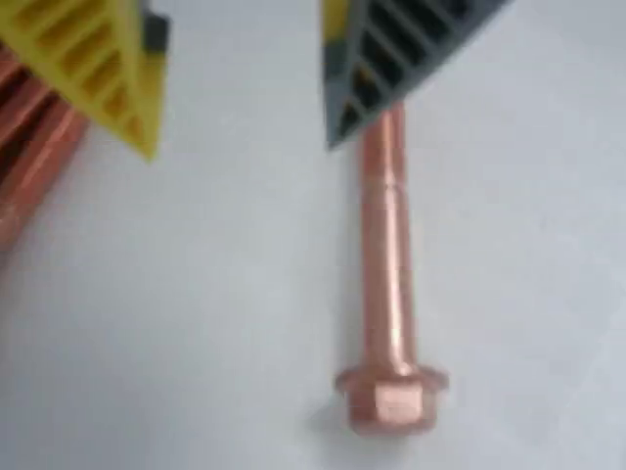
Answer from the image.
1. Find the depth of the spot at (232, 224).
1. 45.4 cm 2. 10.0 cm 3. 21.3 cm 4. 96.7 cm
3
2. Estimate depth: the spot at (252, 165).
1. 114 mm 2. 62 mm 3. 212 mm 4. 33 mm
3
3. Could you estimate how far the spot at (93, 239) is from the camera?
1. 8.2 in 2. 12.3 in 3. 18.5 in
1
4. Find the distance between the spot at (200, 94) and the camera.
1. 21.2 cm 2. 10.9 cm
1
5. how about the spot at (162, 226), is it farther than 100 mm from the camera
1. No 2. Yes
2
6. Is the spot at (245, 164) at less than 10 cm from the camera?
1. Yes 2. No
2
